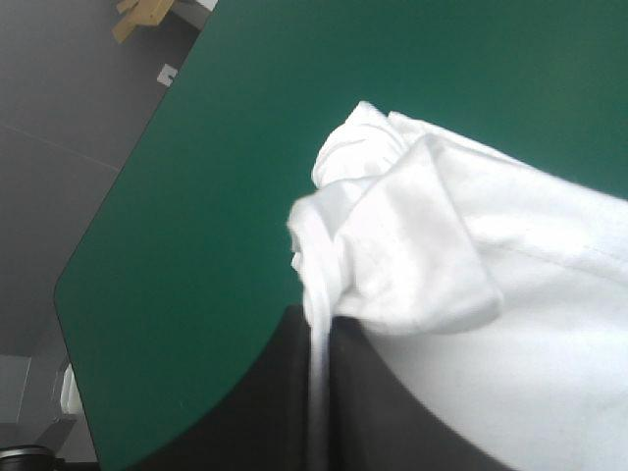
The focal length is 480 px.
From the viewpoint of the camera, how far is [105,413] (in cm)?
52.5

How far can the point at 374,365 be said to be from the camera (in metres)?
0.090

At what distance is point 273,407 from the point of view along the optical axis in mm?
75

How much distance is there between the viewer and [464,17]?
38.1 cm

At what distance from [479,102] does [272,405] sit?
1.031 feet

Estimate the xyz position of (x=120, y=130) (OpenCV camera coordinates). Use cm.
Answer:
(-83.4, -35.4, 211.3)

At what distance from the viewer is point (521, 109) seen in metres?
0.320

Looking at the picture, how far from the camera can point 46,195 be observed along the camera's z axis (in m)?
2.165

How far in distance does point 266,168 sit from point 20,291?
2.461 meters

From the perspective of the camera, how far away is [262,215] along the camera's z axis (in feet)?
1.510

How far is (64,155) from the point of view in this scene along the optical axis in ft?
6.837

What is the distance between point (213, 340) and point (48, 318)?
2.594 metres

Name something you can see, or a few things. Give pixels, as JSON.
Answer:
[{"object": "T-shirt", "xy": [462, 255]}]

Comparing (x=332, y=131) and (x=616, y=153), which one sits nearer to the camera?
(x=616, y=153)

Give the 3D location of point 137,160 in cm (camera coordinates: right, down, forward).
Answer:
(-24.6, -7.3, 68.4)

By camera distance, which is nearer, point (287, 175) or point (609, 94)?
point (609, 94)

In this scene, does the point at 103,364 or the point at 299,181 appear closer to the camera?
the point at 299,181

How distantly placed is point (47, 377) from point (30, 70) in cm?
172.7
